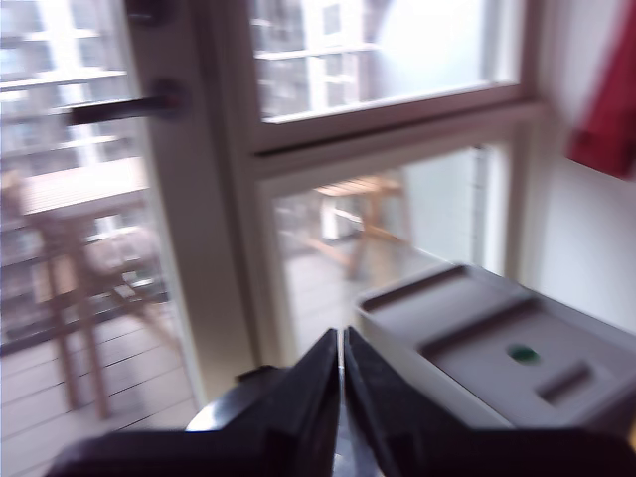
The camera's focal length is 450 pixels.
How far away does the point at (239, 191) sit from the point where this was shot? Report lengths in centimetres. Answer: 69.1 centimetres, roughly.
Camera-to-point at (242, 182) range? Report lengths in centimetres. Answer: It's 68.9 centimetres away.
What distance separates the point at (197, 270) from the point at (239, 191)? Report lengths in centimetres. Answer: It comes to 14.1 centimetres.
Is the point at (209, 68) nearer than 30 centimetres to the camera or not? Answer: no
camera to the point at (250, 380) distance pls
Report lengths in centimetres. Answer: About 63.0 centimetres from the camera.
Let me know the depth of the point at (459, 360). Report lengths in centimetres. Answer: Its depth is about 62.1 centimetres.
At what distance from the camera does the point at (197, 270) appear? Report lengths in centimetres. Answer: That's 70.0 centimetres.
